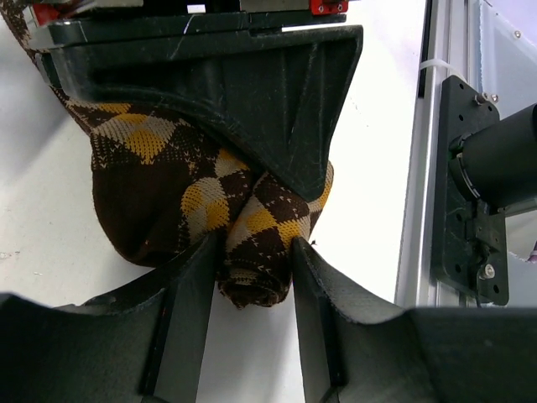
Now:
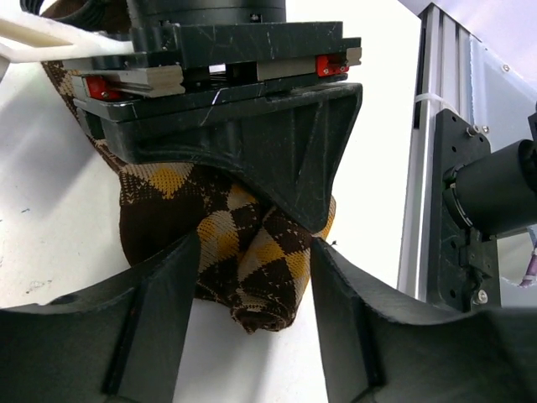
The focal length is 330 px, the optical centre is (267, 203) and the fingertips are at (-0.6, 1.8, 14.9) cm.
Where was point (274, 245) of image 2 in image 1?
[265, 213]
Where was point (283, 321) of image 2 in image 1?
[275, 294]
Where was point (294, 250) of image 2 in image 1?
[288, 219]
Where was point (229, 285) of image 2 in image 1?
[217, 256]
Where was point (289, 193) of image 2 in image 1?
[281, 155]
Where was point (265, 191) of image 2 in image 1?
[253, 149]
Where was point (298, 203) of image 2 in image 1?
[291, 166]
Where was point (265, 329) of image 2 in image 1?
[256, 304]
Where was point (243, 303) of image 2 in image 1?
[232, 276]
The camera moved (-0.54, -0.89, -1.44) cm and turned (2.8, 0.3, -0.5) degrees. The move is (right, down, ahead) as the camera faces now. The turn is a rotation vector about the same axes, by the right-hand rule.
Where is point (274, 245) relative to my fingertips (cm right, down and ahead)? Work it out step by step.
Match in image 1: (265, 213)
Lens distortion: small
With the camera's turn undone = (265, 213) rotated by (-2.8, -0.3, 0.5) degrees = (263, 229)
Parallax in y = 229 − 245 = -16 px
Pixels from centre = 229 − 203 = 26 px
Depth = (focal length × move down − pixels from centre × move ahead) ÷ parallax = (330 × (-0.89) − 26 × (-1.44)) ÷ (-16) = (-293.7 − (-37.44)) ÷ (-16) = -256.26 ÷ (-16) = 16.0 cm
Right of the camera = (x − centre x) × depth ÷ focal length = (274 − 267) × 16.0 ÷ 330 = 0.3 cm
Down from the camera = (y − centre y) × depth ÷ focal length = (245 − 203) × 16.0 ÷ 330 = 2.0 cm
From the fingertips = (right, down, depth) − fingertips = (0.3, 2.0, 16.0) − (-0.6, 1.8, 14.9) = (0.9, 0.2, 1.1) cm
Between the fingers? maybe
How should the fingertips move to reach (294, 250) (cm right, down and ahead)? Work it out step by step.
Match in image 1: (288, 219)
Lens distortion: small
With the camera's turn undone = (288, 219) rotated by (-2.8, -0.3, 0.5) degrees = (286, 235)
Parallax in y = 235 − 250 = -15 px
Pixels from centre = 235 − 203 = 32 px
Depth = (focal length × move down − pixels from centre × move ahead) ÷ parallax = (330 × (-0.89) − 32 × (-1.44)) ÷ (-15) = (-293.7 − (-46.08)) ÷ (-15) = -247.62 ÷ (-15) = 16.5 cm
Right of the camera = (x − centre x) × depth ÷ focal length = (294 − 267) × 16.5 ÷ 330 = 1.4 cm
Down from the camera = (y − centre y) × depth ÷ focal length = (250 − 203) × 16.5 ÷ 330 = 2.4 cm
From the fingertips = (right, down, depth) − fingertips = (1.4, 2.4, 16.5) − (-0.6, 1.8, 14.9) = (2.0, 0.6, 1.6) cm
Between the fingers? maybe
